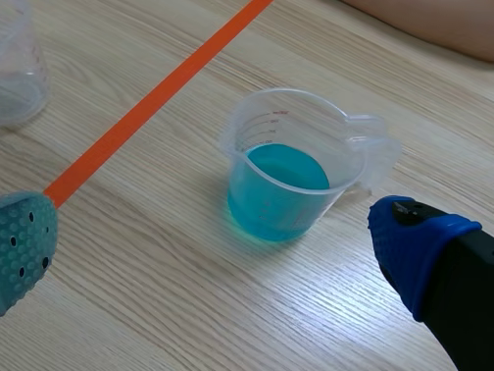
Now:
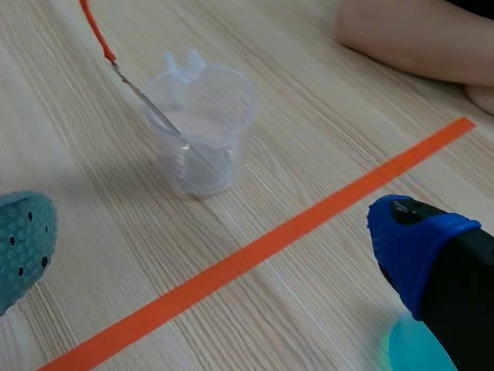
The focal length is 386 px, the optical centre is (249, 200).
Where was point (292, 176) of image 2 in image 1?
[109, 82]
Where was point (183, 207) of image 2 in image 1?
out of view
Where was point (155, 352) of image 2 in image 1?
hidden
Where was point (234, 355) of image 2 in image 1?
[90, 259]
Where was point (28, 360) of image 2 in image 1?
out of view
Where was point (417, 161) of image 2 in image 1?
[230, 38]
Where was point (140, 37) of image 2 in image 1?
out of view
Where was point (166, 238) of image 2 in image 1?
out of view
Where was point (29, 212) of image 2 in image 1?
on the gripper
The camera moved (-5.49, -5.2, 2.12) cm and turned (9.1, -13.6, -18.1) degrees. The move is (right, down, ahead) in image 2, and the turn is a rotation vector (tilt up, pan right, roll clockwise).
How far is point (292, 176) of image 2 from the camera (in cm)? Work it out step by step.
Match in image 1: (109, 82)
Lens distortion: small
With the camera's turn undone = (109, 82) rotated by (-9.1, 13.6, 18.1) degrees = (238, 129)
Shift in x = 238 - 292 = -54 px
Pixels from centre = 238 - 249 = -11 px
Depth = (focal length · move right - pixels from centre · move ahead) / shift = (386 · (-5.49) - (-11) · 2.12) / (-54) = (-2119.14 - (-23.32)) / (-54) = -2095.82 / (-54) = 38.8 cm
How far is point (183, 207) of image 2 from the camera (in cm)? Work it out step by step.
Match in image 1: out of view, so can't triangulate
Depth ≈ 35.2 cm
